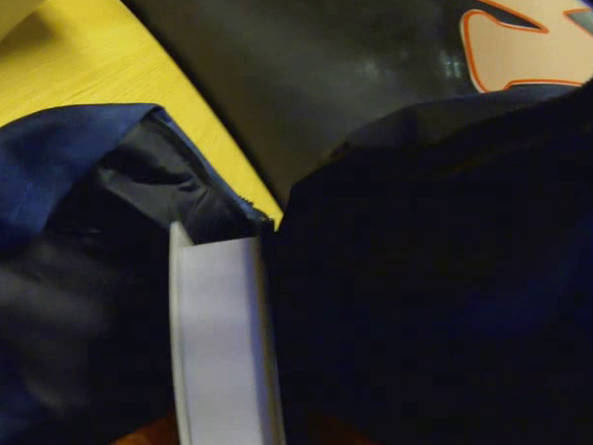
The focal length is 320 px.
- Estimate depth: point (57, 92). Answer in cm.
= 14.6
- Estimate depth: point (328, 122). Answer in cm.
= 35.5
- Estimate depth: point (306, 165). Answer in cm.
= 41.4
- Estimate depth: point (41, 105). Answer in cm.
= 13.3
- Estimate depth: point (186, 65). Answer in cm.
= 31.2
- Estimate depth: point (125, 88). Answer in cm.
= 21.3
